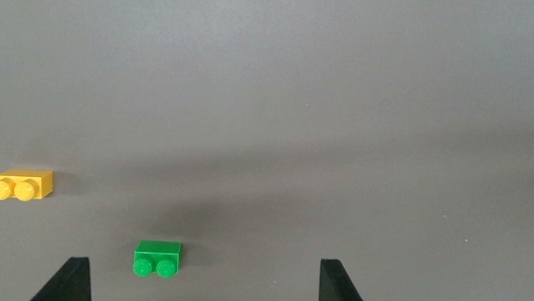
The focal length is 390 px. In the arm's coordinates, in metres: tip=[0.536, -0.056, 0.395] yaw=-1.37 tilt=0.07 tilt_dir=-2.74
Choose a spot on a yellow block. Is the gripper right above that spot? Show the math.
Yellow block: at (25, 185)
Going straight down, the gripper lands at: (220, 120)
Error right in the picture ≈ -0.261 m
Error up in the picture ≈ -0.072 m
Picture right, in the arm's axes = (cos(yaw), sin(yaw)) = (cos(-1.37), sin(-1.37)) = (0.199, -0.980)
Picture up, in the arm's axes = (-sin(yaw), cos(yaw)) = (0.980, 0.199)
Move = error right × picture right + error up × picture up = -0.261 × (0.199, -0.980) + (-0.072) × (0.980, 0.199) = (-0.122, 0.241) m
Target = tip + move = (0.536, -0.056) + (-0.122, 0.241) = (0.414, 0.185) m
Length of the move = √((-0.122)² + 0.241²) = 0.270 m
Lined up (within 0.02 m)? 0.270 ≥ 0.02, so no
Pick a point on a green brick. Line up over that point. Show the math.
Green brick: at (160, 257)
Going straight down, the gripper lands at: (220, 120)
Error right in the picture ≈ -0.088 m
Error up in the picture ≈ -0.183 m
Picture right, in the arm's axes = (cos(yaw), sin(yaw)) = (cos(-1.37), sin(-1.37)) = (0.199, -0.980)
Picture up, in the arm's axes = (-sin(yaw), cos(yaw)) = (0.980, 0.199)
Move = error right × picture right + error up × picture up = -0.088 × (0.199, -0.980) + (-0.183) × (0.980, 0.199) = (-0.197, 0.050) m
Target = tip + move = (0.536, -0.056) + (-0.197, 0.050) = (0.339, -0.006) m
Length of the move = √((-0.197)² + 0.050²) = 0.203 m
Lined up before the move (within 0.02 m)? 0.203 ≥ 0.02, so no
